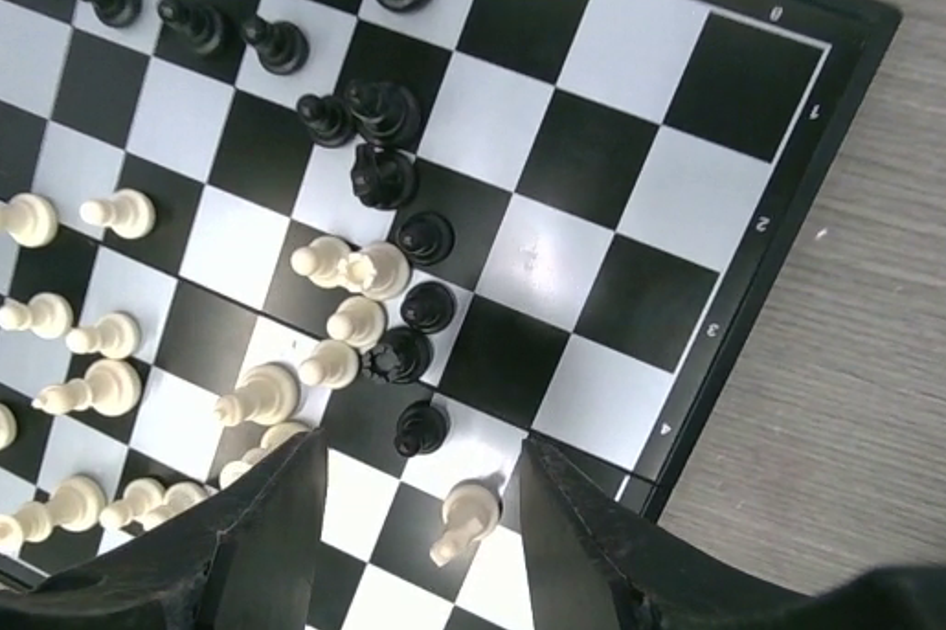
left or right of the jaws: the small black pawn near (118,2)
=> left
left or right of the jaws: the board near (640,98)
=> right
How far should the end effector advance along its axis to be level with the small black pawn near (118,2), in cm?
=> 14.6
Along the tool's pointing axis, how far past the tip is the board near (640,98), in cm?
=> 10.3
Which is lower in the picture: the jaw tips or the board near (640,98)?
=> the jaw tips
